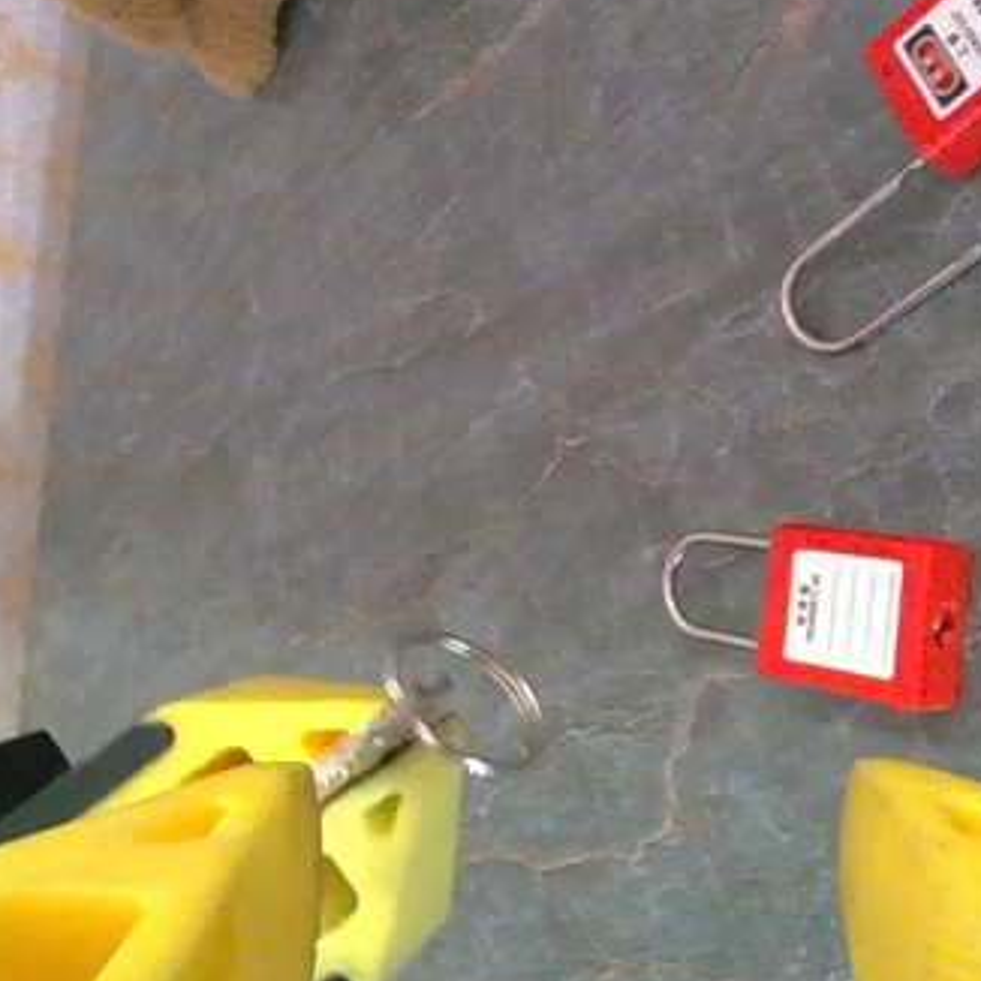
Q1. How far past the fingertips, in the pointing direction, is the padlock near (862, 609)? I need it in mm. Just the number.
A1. 155

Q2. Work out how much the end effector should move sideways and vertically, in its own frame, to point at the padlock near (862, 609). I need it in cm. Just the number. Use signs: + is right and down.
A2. 6.6, 9.7

